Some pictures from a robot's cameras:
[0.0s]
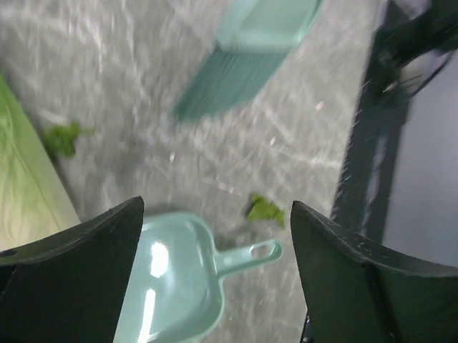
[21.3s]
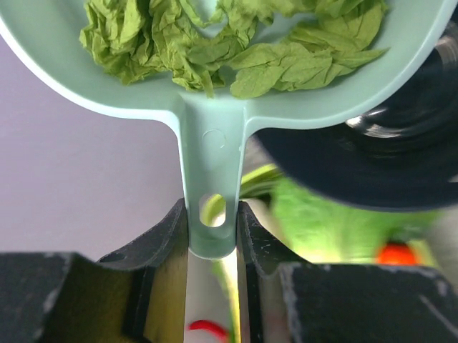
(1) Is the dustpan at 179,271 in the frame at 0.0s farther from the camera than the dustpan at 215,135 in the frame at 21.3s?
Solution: yes
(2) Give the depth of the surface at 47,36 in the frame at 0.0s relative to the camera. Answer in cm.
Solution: roughly 27.9 cm
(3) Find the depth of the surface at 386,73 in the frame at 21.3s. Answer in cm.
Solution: roughly 9.5 cm
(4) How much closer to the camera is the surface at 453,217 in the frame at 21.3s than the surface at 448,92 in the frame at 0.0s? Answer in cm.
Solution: 24.6 cm
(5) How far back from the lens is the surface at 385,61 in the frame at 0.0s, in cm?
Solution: roughly 49.1 cm
